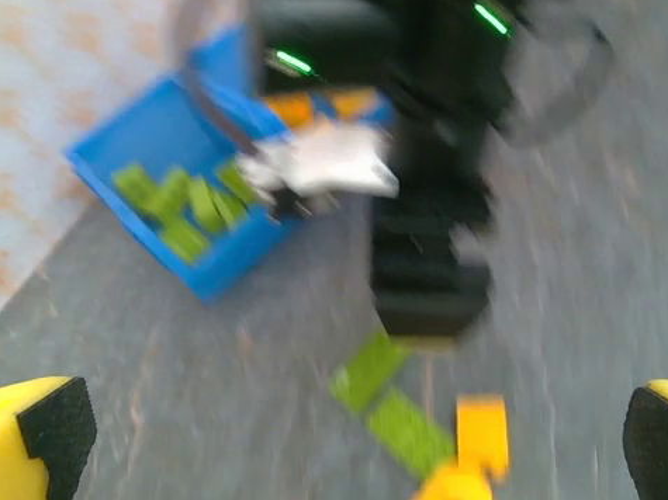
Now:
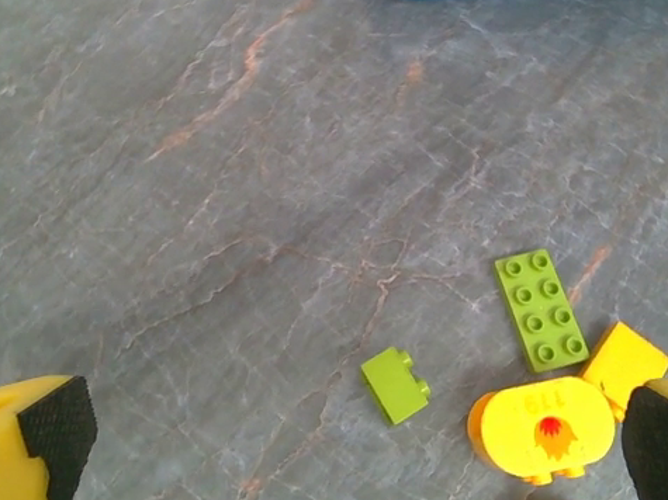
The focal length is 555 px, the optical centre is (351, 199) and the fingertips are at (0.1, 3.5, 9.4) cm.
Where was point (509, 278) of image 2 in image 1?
[381, 427]
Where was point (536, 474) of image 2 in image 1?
out of view
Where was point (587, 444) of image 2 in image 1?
out of view
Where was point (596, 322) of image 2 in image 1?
[451, 411]
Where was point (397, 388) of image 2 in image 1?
out of view
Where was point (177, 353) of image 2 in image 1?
out of view
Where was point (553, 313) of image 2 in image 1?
[423, 431]
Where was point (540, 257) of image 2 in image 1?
[392, 398]
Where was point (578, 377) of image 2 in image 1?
[454, 465]
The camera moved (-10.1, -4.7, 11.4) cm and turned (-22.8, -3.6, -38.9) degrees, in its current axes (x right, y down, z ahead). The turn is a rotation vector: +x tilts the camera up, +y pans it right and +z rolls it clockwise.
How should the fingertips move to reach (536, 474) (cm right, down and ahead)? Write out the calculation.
In image 1: out of view, so can't triangulate
Estimated depth ≈ 24.8 cm
Right of the camera = (x - centre x) · depth / focal length = (536 - 351) · 24.8 / 555 = 8.3 cm
Down from the camera = (y - centre y) · depth / focal length = (474 - 199) · 24.8 / 555 = 12.3 cm
From the fingertips = (right, down, depth) - fingertips = (8.3, 12.3, 24.8) - (0.1, 3.5, 9.4) = (8.2, 8.8, 15.4) cm
Would the fingertips close on that exact spot? no
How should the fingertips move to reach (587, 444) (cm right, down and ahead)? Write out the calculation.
In image 1: out of view, so can't triangulate
Estimated depth ≈ 25.2 cm
Right of the camera ≈ 10.8 cm
Down from the camera ≈ 11.3 cm
From the fingertips = (right, down, depth) - fingertips = (10.8, 11.3, 25.2) - (0.1, 3.5, 9.4) = (10.7, 7.8, 15.8) cm
Would the fingertips close on that exact spot? no
